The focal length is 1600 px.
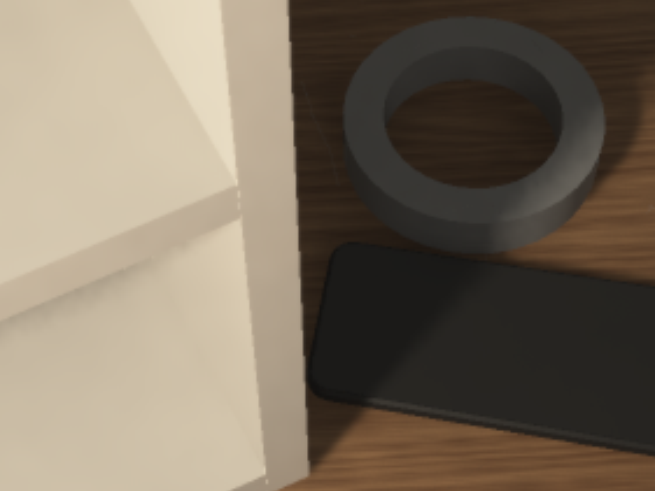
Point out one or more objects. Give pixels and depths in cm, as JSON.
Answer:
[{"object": "phone", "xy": [509, 350], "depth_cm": 65.8}]

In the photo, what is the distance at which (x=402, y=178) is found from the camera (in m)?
0.683

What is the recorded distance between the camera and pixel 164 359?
64.5cm

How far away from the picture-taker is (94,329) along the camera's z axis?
0.652 meters

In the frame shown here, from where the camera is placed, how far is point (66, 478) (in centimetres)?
61.8
